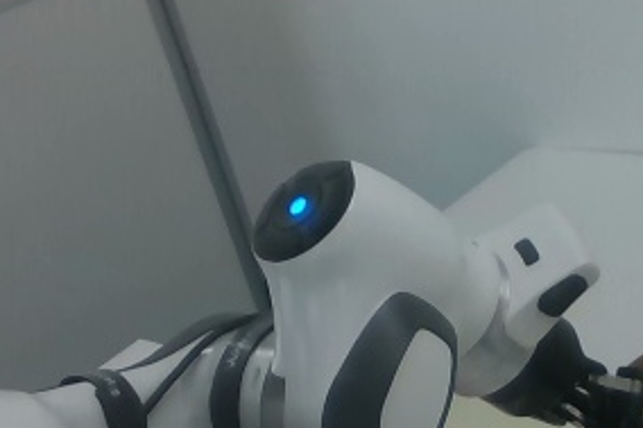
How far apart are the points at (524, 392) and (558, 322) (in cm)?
5.1
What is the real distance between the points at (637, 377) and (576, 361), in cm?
4.5
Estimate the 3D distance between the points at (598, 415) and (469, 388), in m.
0.130
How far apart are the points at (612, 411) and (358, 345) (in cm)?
27.9
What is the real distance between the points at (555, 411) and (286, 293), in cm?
27.1
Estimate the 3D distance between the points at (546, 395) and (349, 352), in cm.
18.7
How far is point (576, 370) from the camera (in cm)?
88.6
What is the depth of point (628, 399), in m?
0.901
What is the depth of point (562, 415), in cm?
95.3
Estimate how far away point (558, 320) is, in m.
0.880
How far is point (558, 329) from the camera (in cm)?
87.5
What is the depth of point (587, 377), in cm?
89.6
